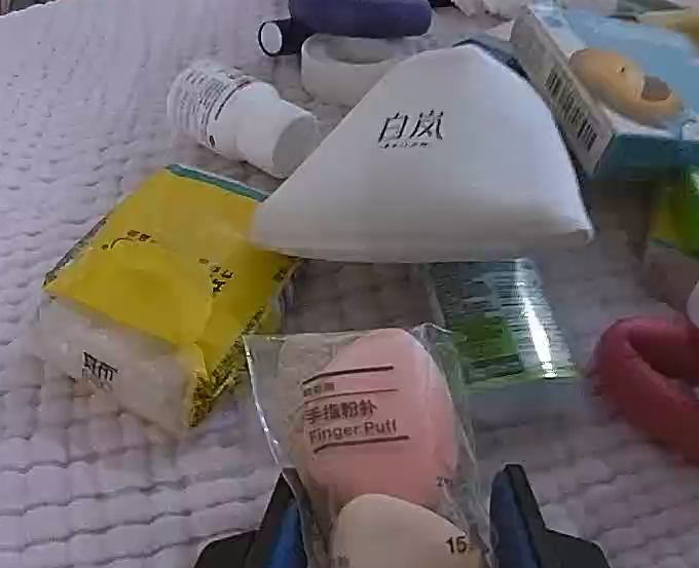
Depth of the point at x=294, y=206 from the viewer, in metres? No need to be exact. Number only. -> 0.16
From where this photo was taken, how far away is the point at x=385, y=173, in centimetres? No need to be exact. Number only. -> 16
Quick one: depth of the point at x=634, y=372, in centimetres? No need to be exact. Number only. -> 15
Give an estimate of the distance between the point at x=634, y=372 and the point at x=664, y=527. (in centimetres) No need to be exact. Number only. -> 4
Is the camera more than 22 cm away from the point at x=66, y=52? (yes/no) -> yes
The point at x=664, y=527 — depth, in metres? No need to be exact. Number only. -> 0.14
